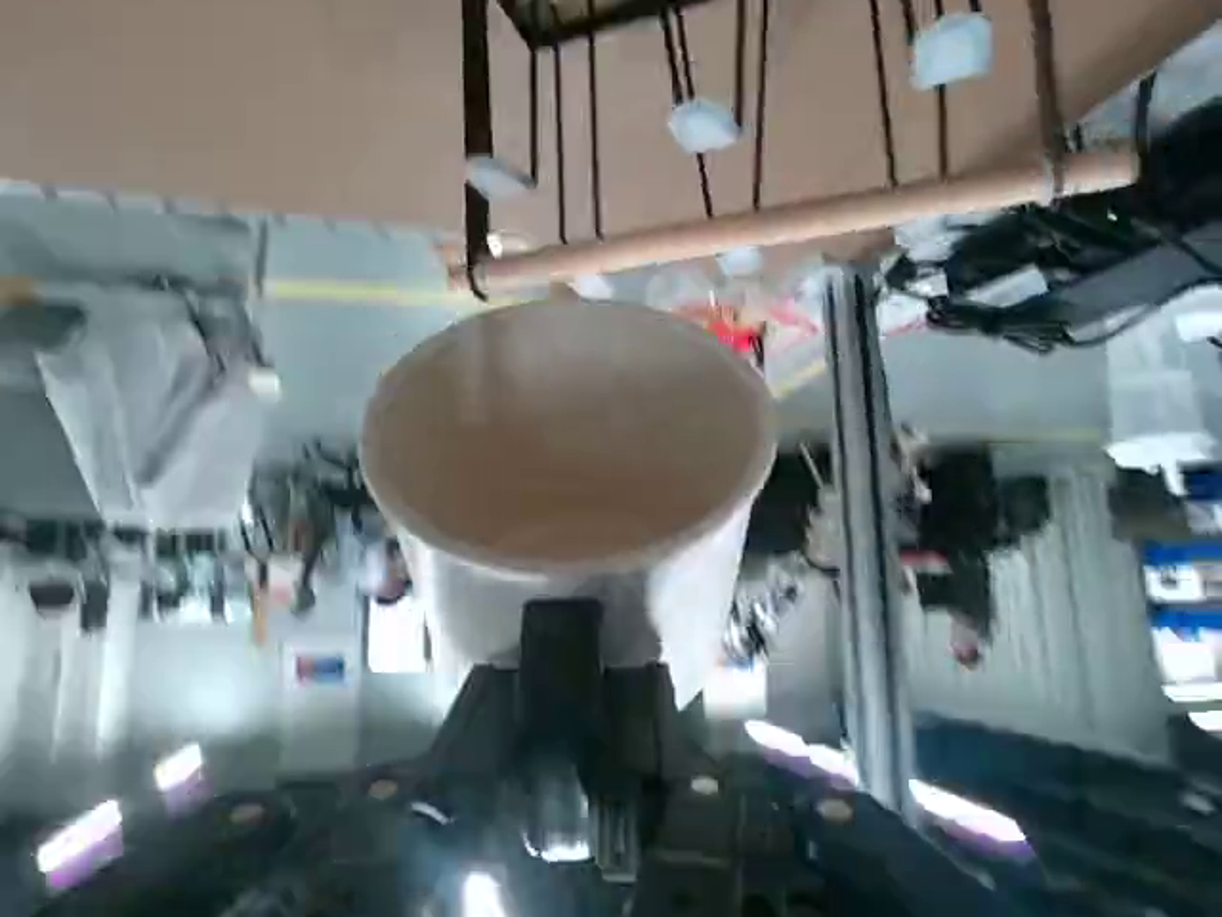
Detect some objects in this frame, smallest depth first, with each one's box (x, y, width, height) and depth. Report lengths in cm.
- white plastic block: [911, 13, 82, 77]; 20.0 cm
- white plastic block: [668, 97, 73, 58]; 23.0 cm
- wooden rod: [474, 147, 666, 145]; 23.5 cm
- white plastic block: [466, 155, 69, 46]; 25.9 cm
- metal pole: [825, 269, 90, 552]; 64.9 cm
- white plastic block: [716, 246, 48, 31]; 68.1 cm

